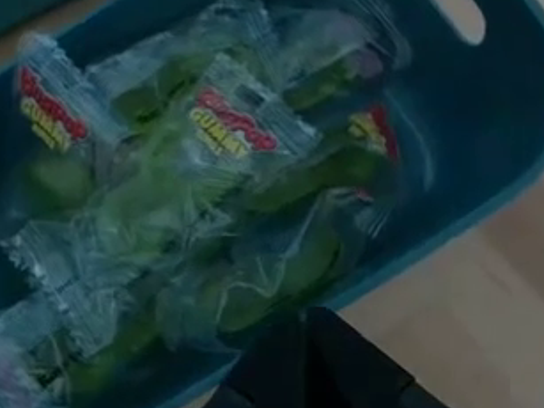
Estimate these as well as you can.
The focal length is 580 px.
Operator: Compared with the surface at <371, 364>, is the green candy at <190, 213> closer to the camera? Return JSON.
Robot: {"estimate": false}
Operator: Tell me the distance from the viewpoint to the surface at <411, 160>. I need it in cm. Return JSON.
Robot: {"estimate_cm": 16.9}
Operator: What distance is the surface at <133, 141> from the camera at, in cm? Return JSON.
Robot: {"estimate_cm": 14.7}
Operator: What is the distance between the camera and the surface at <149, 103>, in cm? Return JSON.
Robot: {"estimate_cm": 15.2}
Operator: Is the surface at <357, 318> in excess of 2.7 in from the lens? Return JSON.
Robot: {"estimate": true}
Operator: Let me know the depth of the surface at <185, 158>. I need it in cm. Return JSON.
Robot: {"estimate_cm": 14.4}
